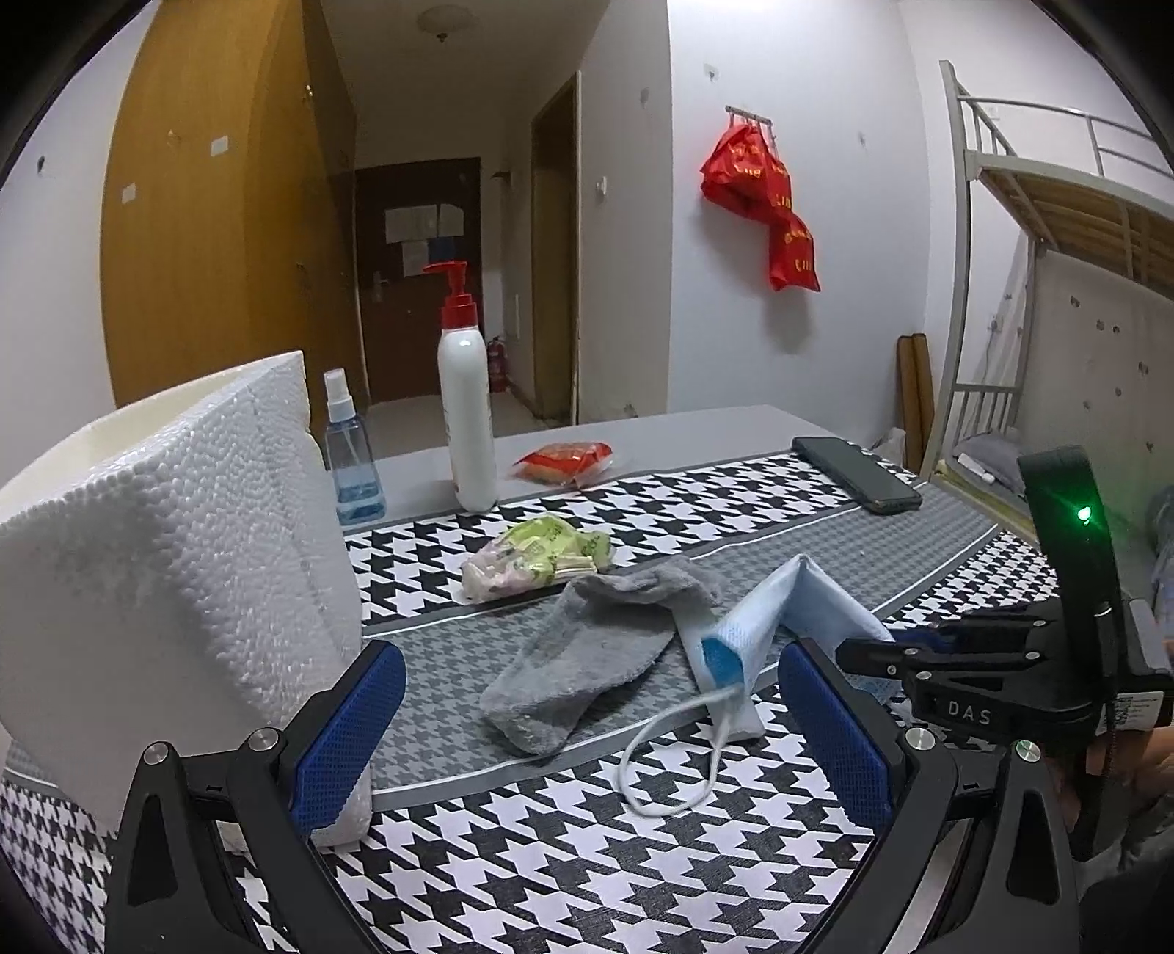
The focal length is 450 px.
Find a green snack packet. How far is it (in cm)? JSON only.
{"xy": [540, 558], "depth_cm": 26.8}
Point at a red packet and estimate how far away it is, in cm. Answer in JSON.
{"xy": [566, 463], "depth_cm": 40.0}
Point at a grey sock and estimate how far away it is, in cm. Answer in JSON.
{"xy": [588, 654], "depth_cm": 22.5}
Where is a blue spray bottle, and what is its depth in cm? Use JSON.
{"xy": [349, 456], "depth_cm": 33.0}
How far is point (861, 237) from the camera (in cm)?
138.9
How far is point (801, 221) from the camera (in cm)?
121.3
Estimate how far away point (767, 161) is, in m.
1.025
